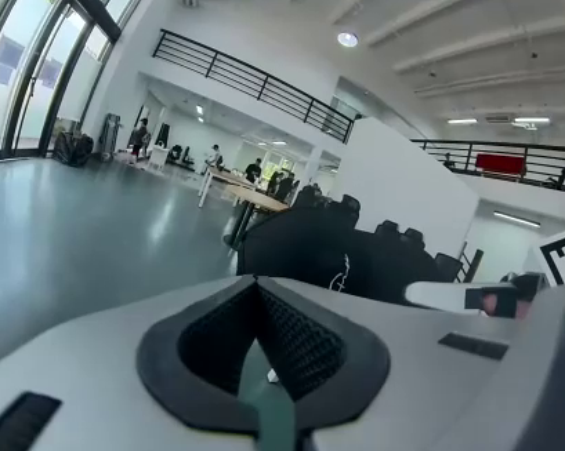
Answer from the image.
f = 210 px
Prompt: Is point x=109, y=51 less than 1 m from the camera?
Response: No.

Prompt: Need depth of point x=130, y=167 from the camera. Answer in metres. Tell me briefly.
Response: Depth: 4.08 m.

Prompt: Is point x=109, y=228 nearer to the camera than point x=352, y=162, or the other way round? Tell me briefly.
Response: Going with point x=109, y=228.

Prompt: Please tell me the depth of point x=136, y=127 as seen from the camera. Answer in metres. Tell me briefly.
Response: About 4.66 m.

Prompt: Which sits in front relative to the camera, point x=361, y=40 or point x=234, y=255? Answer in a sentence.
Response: Point x=234, y=255 is the nearer one.

